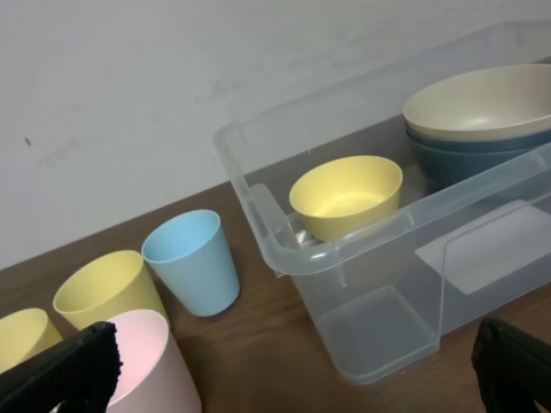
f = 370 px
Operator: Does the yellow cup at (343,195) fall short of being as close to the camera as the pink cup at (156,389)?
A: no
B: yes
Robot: B
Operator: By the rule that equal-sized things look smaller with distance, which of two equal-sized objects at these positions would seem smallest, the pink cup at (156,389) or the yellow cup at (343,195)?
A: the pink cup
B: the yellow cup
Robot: B
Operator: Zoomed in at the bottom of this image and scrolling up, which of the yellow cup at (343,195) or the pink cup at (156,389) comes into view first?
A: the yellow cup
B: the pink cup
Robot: B
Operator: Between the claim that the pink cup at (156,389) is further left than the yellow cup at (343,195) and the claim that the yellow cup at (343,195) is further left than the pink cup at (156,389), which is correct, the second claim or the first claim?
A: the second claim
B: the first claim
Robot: B
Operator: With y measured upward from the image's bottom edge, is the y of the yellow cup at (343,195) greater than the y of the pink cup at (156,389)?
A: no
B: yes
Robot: B
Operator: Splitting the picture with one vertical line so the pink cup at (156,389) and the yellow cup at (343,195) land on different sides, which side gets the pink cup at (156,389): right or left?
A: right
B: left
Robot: B
